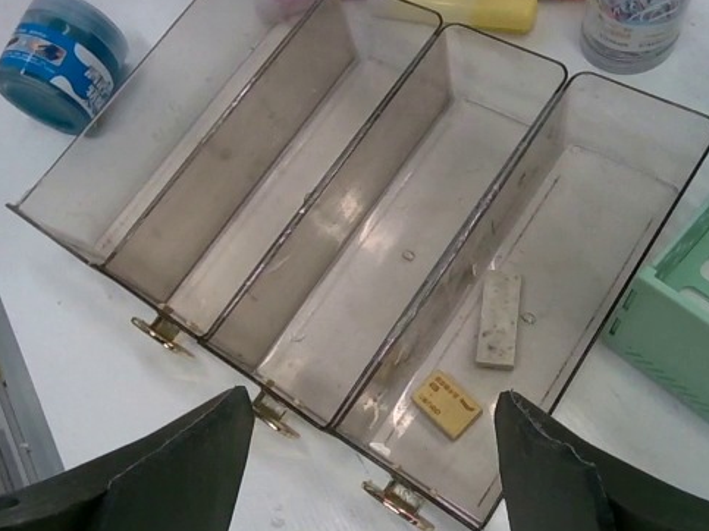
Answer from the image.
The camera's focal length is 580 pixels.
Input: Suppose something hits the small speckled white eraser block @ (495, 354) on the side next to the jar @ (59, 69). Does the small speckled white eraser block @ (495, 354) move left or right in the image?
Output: Right.
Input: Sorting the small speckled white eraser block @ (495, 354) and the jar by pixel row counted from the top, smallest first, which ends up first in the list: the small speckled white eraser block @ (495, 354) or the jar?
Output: The jar.
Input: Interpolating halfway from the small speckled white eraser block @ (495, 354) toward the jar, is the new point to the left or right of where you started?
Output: Left.
